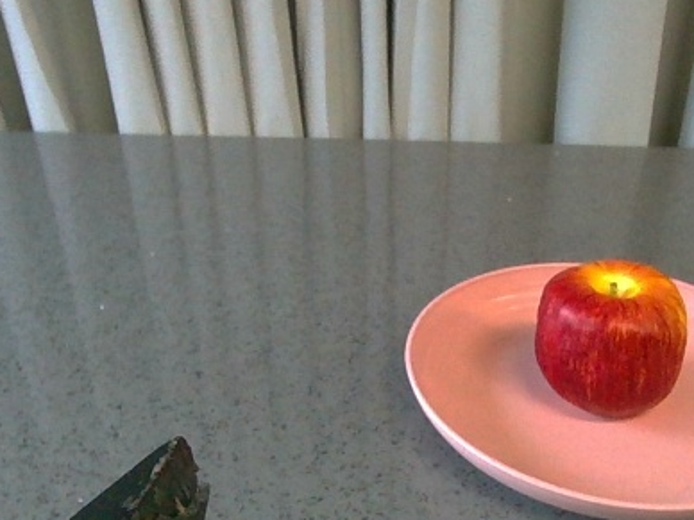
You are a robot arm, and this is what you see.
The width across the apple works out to 7 cm.
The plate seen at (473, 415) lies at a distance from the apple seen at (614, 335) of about 8 cm.
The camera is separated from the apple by 30 cm.
